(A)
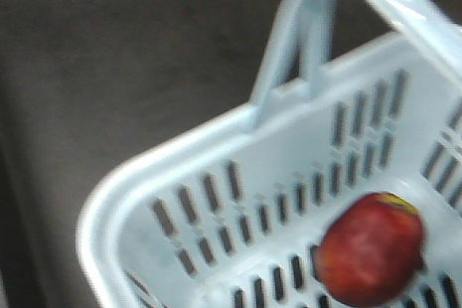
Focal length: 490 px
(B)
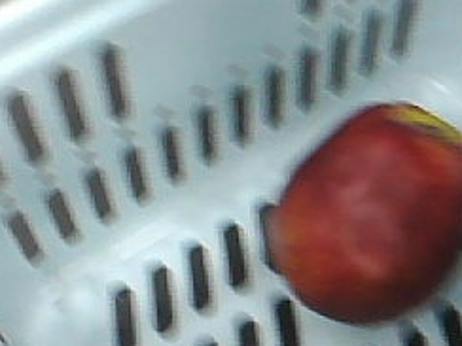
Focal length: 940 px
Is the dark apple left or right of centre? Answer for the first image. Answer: right
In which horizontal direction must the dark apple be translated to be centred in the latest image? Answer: left
